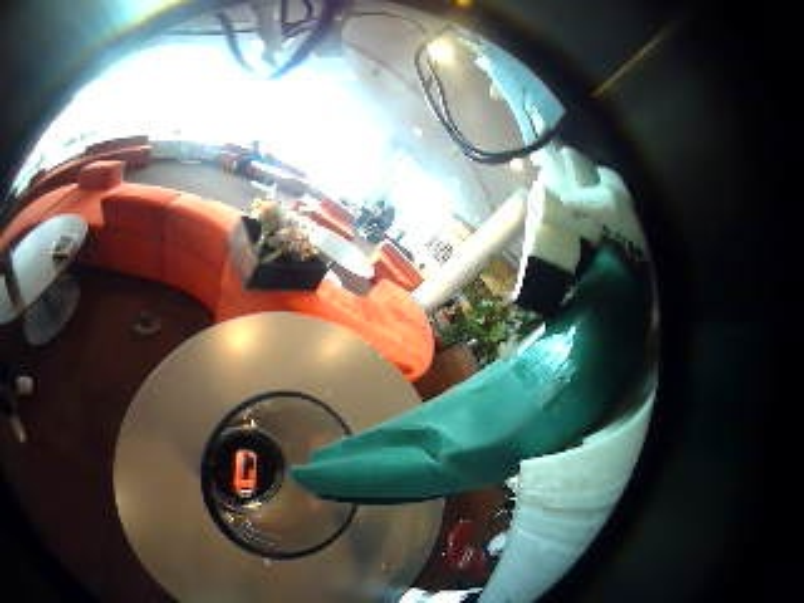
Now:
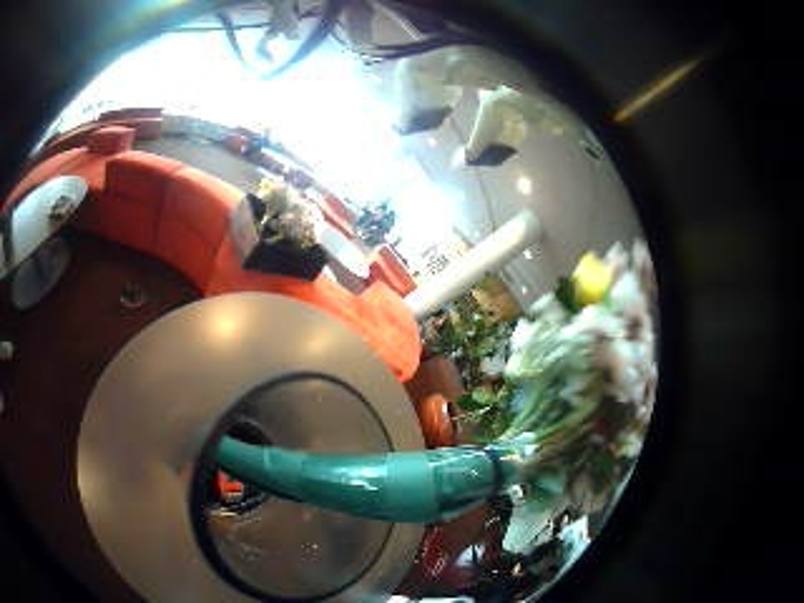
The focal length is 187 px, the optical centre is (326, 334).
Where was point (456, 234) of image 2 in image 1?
[456, 220]
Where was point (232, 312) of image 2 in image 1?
[239, 336]
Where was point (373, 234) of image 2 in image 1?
[373, 232]
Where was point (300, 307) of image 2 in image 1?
[302, 324]
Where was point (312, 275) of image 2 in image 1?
[314, 286]
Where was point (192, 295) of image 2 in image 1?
[203, 315]
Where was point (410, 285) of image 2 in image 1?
[417, 278]
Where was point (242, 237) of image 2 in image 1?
[242, 259]
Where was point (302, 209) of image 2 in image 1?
[296, 224]
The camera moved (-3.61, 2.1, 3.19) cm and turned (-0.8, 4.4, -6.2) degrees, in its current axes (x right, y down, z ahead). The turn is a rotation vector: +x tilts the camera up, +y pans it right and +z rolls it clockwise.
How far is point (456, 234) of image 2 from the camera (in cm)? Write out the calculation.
Same point in image 1: (456, 220)
Lens distortion: too large to triangulate
Estimated depth ≈ 470.7 cm
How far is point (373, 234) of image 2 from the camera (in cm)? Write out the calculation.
Same point in image 1: (373, 232)
Lens distortion: too large to triangulate
Estimated depth ≈ 487.3 cm
